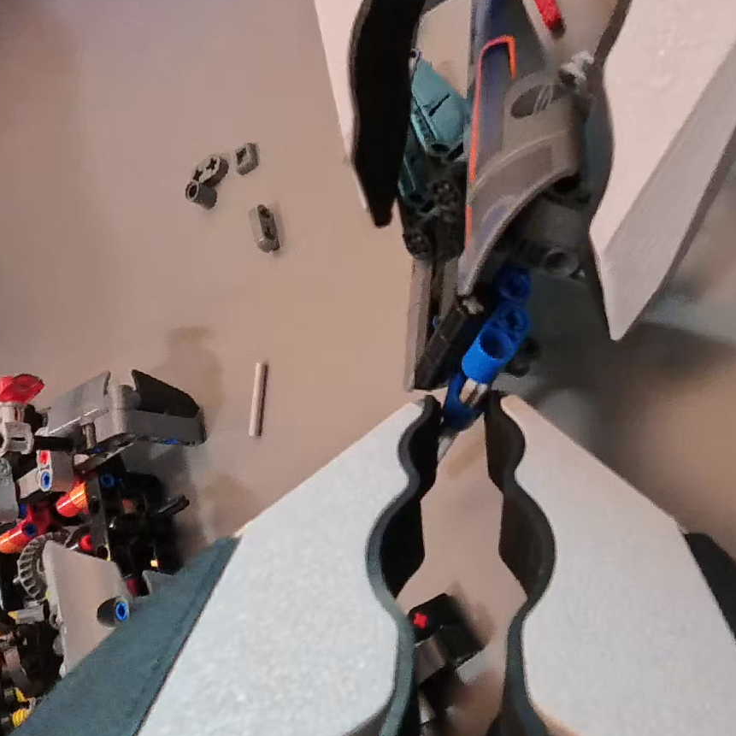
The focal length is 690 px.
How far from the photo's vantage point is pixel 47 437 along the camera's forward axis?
234 millimetres

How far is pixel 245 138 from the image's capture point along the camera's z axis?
0.261m

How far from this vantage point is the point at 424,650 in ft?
0.523

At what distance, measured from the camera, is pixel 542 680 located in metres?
0.067

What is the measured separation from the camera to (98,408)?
232 mm

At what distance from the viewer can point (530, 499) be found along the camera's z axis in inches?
3.82

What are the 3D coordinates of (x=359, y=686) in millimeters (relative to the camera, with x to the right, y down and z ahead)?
(-1, 34, 70)

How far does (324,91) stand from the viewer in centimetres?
24.0

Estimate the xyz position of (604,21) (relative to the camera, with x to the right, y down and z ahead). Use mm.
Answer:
(61, -84, 181)

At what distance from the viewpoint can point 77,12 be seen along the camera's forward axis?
13.64 inches

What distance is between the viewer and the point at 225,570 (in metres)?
0.089
